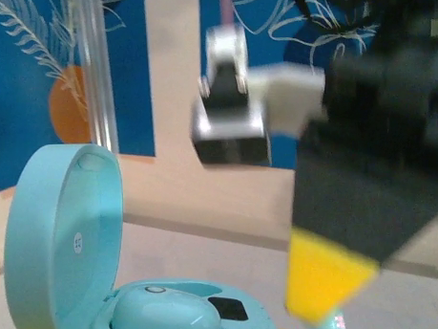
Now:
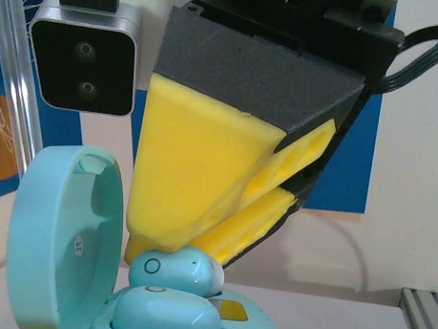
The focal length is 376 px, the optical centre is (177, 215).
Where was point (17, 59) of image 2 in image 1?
[92, 30]
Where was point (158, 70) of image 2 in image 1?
moved
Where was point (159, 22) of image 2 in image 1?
out of view
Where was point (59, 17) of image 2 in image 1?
out of view
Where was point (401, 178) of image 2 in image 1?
out of view
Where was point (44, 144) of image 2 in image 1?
[116, 114]
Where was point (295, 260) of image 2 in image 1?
hidden
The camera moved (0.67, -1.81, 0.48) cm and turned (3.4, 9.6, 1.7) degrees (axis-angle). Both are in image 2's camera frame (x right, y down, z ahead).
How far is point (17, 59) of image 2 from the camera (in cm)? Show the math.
Same point in image 1: (92, 30)
Lens distortion: small
With the camera's turn undone = (92, 30) rotated by (-3.4, -9.6, -1.7) degrees = (20, 51)
Disparity in y = 51 - 59 = -8 px, too small to triangulate
Estimated depth ≈ 72.0 cm
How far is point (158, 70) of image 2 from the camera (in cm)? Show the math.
Same point in image 1: it moved, so can't triangulate
Estimated depth ≈ 8.9 cm
